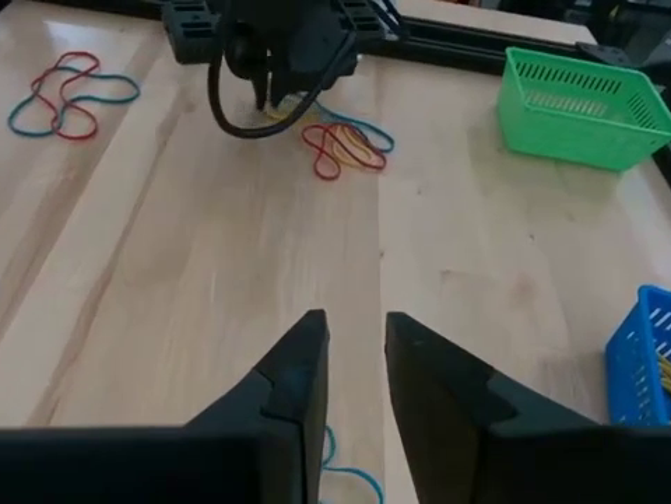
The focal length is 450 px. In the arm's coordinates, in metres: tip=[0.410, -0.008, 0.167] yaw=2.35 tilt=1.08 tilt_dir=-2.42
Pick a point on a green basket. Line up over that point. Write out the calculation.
Green basket: at (586, 133)
Where the gripper would land: (297, 503)
Offset right in the picture ≈ 0.258 m
Offset up in the picture ≈ 0.304 m
Picture right, in the arm's axes = (cos(yaw), sin(yaw)) = (cos(2.35), sin(2.35)) = (-0.703, 0.711)
Picture up, in the arm's axes = (-sin(yaw), cos(yaw)) = (-0.711, -0.703)
Move = offset right × picture right + offset up × picture up = 0.258 × (-0.703, 0.711) + 0.304 × (-0.711, -0.703) = (-0.398, -0.030) m
Target = tip + move = (0.410, -0.008) + (-0.398, -0.030) = (0.012, -0.038) m
Length of the move = √((-0.398)² + (-0.030)²) = 0.399 m
Lined up before moving (within 0.02 m)? 0.399 ≥ 0.02, so no
